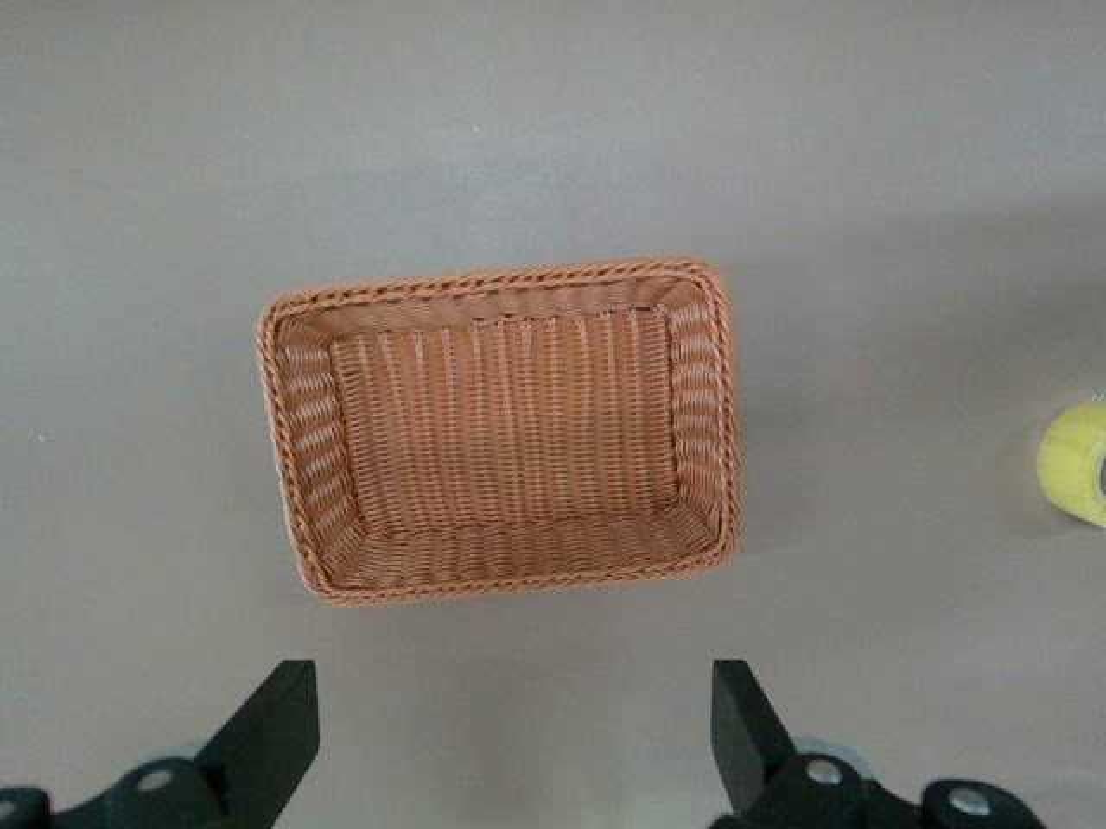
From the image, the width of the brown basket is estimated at 23.9 centimetres.
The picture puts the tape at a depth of 53.7 centimetres.
